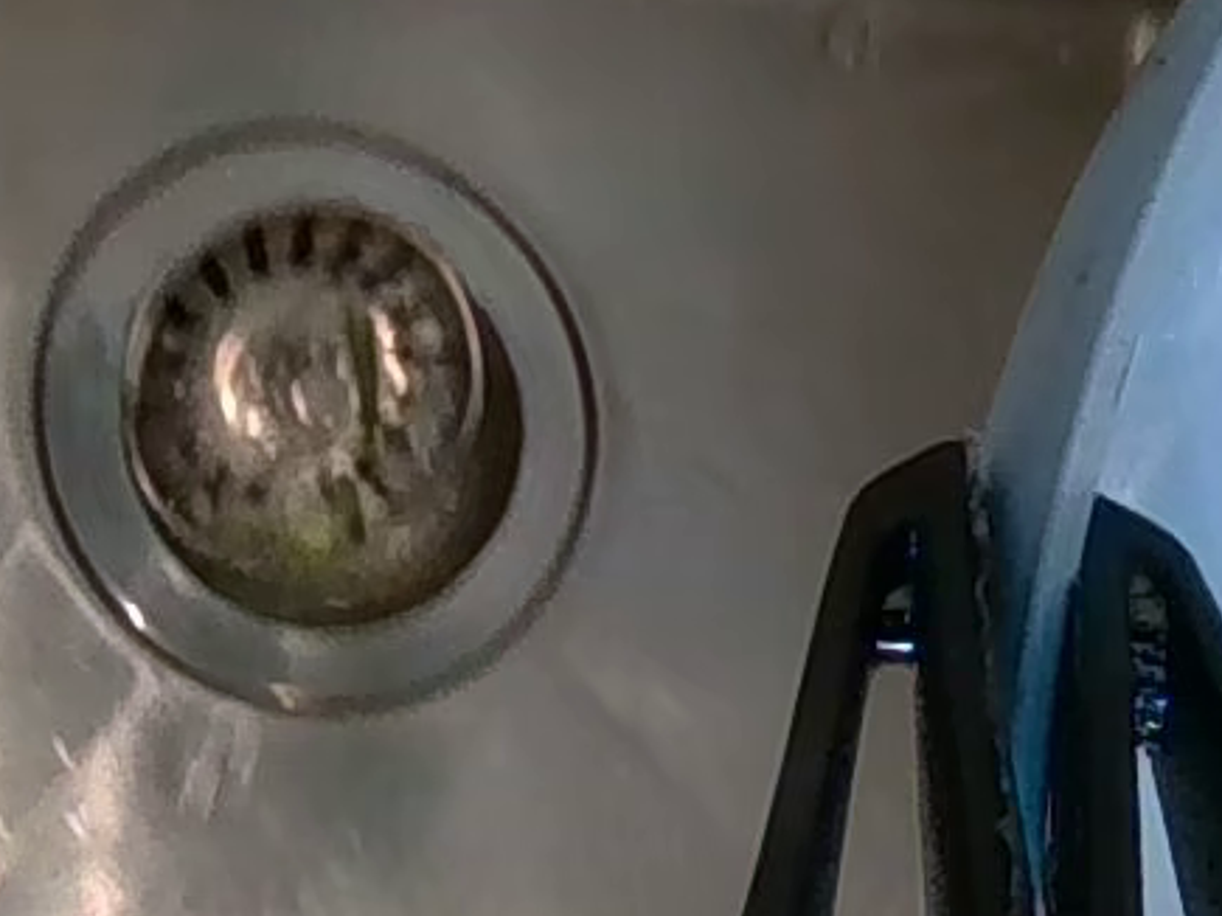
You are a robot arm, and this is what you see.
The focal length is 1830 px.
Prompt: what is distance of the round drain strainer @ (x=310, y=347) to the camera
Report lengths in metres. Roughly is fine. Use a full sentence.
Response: Measured from the camera, the round drain strainer @ (x=310, y=347) is 0.36 m away.

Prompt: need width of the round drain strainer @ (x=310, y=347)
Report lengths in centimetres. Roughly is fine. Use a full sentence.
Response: A grasp on the round drain strainer @ (x=310, y=347) requires a jaw opening of about 11 cm.

